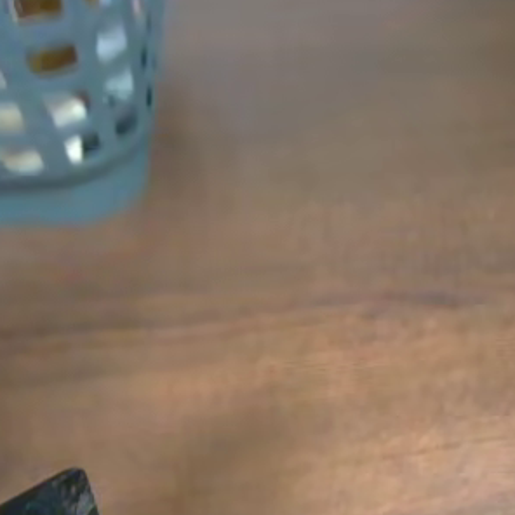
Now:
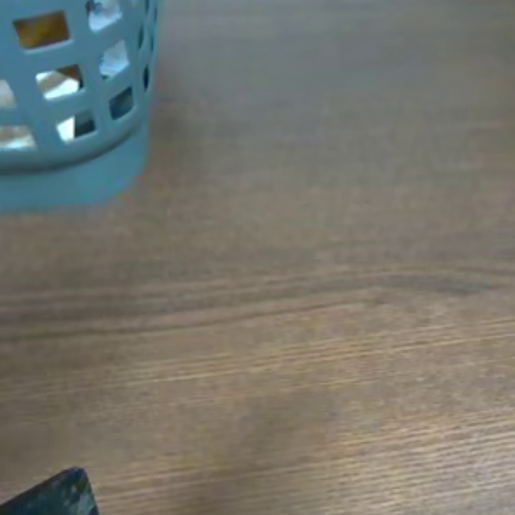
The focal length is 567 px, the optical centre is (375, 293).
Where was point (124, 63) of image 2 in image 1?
[129, 88]
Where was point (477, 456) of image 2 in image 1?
[467, 464]
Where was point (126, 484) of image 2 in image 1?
[124, 489]
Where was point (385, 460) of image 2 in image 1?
[378, 467]
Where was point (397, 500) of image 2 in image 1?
[391, 506]
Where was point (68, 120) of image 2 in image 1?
[76, 142]
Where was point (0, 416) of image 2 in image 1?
[12, 426]
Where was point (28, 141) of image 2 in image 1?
[37, 162]
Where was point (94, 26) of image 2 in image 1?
[101, 54]
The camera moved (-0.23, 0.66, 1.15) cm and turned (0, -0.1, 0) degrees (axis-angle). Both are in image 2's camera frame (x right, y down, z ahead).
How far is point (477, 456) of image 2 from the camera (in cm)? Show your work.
In image 1: (467, 464)
Lens distortion: small
Without the rotation = (467, 464) rotated by (0, 0.1, 0) degrees = (468, 464)
Parallax in x = 468 - 477 = -9 px, too small to triangulate
Depth by eye ~ 22.8 cm
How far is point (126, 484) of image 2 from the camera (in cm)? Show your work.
In image 1: (124, 489)
Lens distortion: small
Without the rotation = (124, 489) rotated by (0, 0.1, 0) degrees = (125, 489)
Parallax in y = 489 - 484 = 5 px, too small to triangulate
Depth by eye ~ 21.0 cm
